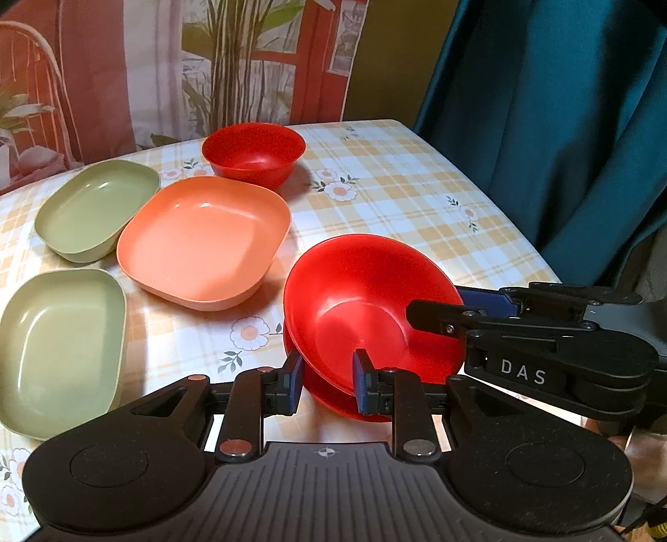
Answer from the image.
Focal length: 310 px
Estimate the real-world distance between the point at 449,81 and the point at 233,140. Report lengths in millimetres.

530 mm.

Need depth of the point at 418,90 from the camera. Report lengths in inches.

24.5 in.

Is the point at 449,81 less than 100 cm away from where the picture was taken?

Yes.

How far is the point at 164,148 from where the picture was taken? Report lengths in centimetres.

39.1 cm.

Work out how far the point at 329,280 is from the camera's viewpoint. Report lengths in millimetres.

211 mm.

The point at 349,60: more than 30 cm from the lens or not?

Yes.

